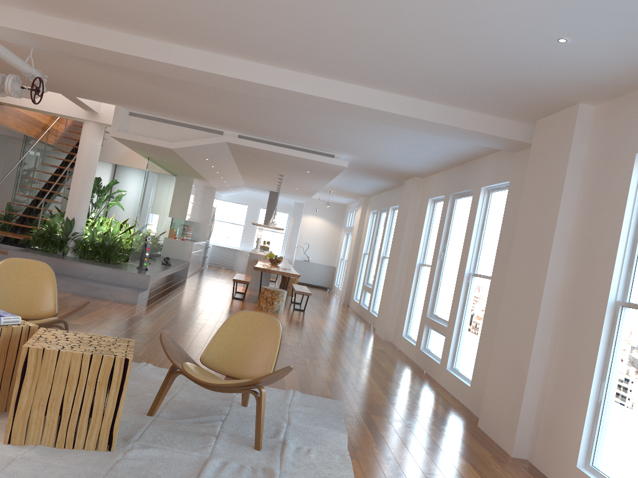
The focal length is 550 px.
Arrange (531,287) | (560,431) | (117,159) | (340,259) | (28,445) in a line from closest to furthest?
(28,445)
(560,431)
(531,287)
(117,159)
(340,259)

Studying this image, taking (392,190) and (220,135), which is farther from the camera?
(392,190)

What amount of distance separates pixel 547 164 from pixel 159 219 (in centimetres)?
882

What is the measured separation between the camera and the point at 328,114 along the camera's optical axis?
231 inches

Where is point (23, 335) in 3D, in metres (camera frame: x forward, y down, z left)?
(3.26, 0.57, 1.75)

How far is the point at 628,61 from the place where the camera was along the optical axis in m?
3.40

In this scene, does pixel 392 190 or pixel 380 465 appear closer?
pixel 380 465

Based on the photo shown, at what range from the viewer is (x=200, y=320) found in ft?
24.7

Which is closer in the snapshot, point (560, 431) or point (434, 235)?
point (560, 431)

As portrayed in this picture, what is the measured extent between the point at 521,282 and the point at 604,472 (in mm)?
1621

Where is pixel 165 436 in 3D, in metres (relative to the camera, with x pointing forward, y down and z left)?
(3.35, 1.20, 0.93)

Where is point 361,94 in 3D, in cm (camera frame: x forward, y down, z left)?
(497, -130, -38)

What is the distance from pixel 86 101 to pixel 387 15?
620 cm

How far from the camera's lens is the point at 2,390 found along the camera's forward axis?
3201mm

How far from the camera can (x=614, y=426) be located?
3.50 m

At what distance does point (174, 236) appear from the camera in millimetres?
12858

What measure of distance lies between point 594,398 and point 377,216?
8.67 meters

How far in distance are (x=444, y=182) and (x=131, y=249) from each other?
5.34 meters

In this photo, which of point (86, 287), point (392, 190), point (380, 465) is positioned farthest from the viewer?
point (392, 190)

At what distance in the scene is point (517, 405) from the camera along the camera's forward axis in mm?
4336

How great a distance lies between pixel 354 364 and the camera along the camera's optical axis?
6.61 m

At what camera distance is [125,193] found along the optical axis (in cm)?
1254

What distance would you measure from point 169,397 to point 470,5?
3.28 meters
